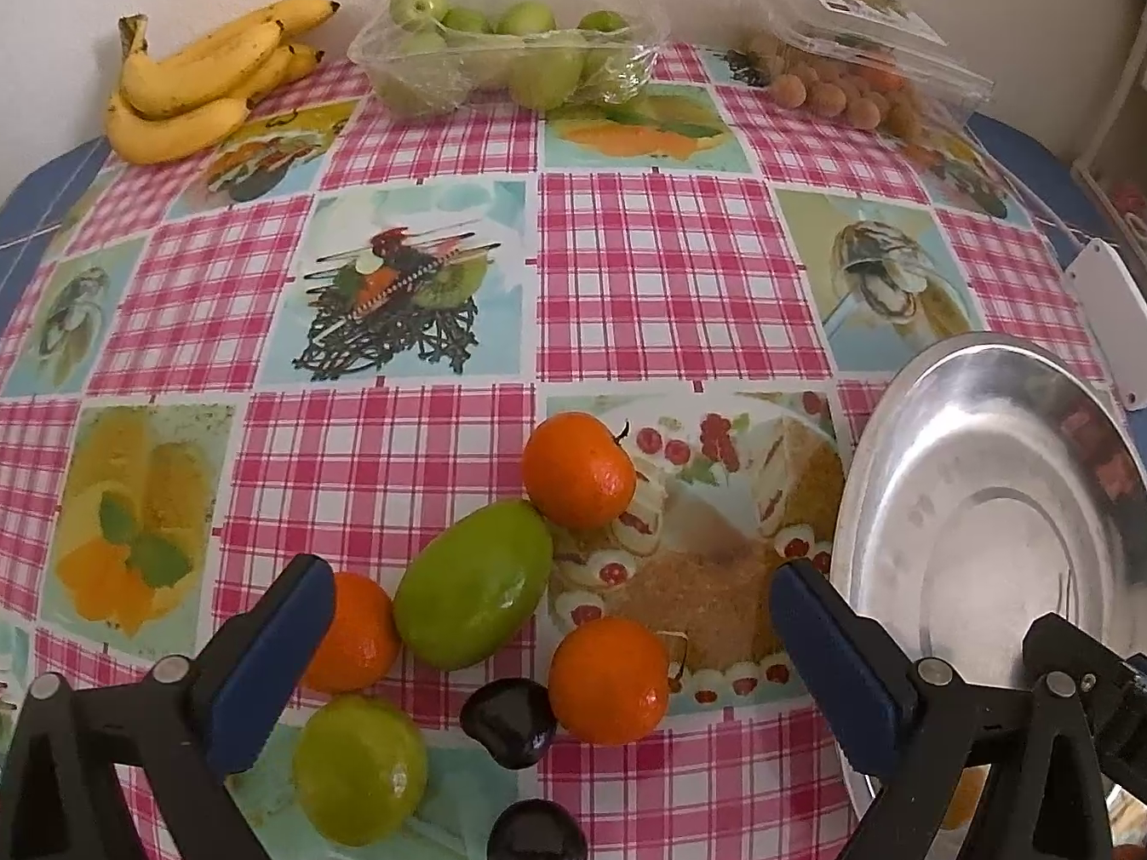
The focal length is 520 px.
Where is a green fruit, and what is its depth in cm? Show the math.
Pixel: (470, 591)
Edges: (433, 540), (520, 627)
Span in pixels = √((520 − 433)² + (627 − 540)²) = 123 px
True span ≈ 3.4 cm
Distance = focal length × true span ÷ span in pixels = 520 × 3.4 ÷ 123 = 14.4 cm
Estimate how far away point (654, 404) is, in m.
0.189
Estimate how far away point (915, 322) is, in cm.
20.7
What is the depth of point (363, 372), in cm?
20.0
